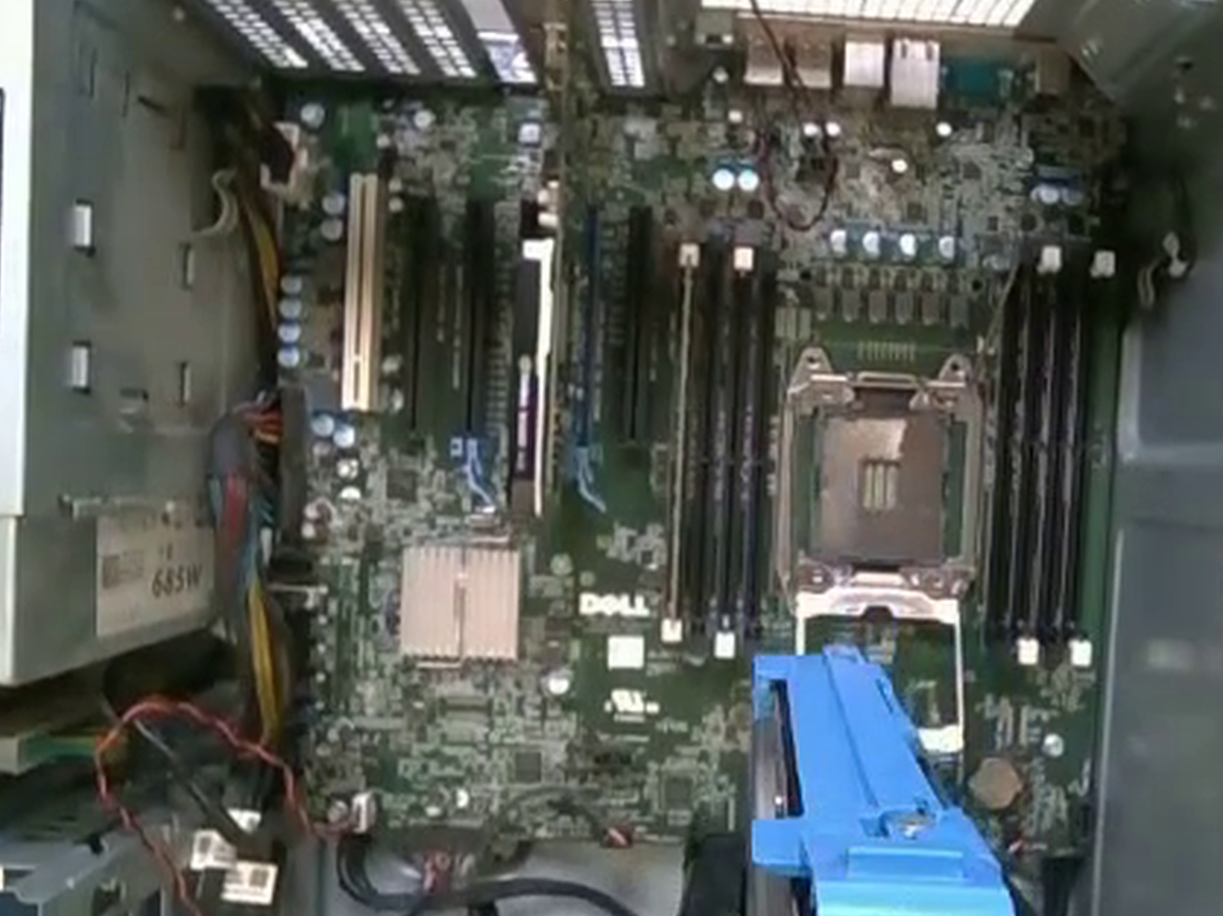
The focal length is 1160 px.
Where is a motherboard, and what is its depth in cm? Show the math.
Location: (671, 390)
Endpoints: (287, 450), (1107, 460)
Size in the image = √((1107 - 287)² + (460 - 450)²) = 820 px
Actual size ≈ 31.5 cm
Depth = focal length · actual size / size in the image = 1160 · 31.5 / 820 = 44.6 cm
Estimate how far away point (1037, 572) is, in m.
0.454
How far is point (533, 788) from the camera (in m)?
0.453
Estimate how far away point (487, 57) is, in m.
0.408
